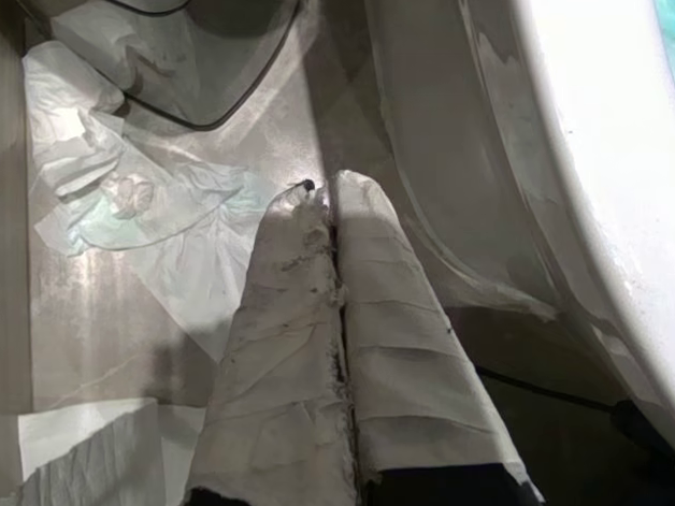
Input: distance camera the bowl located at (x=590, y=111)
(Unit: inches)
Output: 9.0in.
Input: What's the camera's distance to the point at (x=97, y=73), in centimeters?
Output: 61.0cm.
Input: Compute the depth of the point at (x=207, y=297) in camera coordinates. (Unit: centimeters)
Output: 64.5cm.
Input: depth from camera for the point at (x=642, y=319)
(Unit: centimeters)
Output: 22.3cm.
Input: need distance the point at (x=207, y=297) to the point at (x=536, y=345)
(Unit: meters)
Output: 0.296m.
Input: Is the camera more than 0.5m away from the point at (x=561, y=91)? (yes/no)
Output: No.
